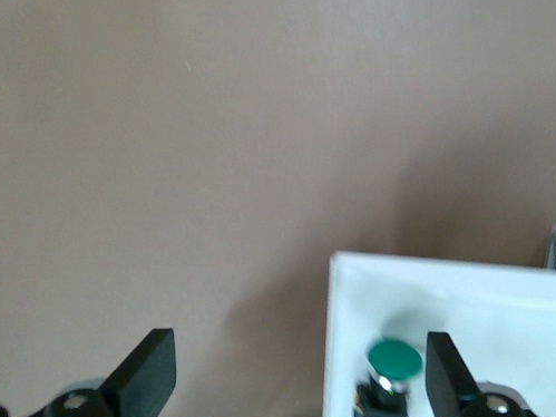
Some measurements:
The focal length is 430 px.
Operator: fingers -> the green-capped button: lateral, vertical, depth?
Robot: Approximately 0.051 m right, 0.066 m down and 0.111 m forward.
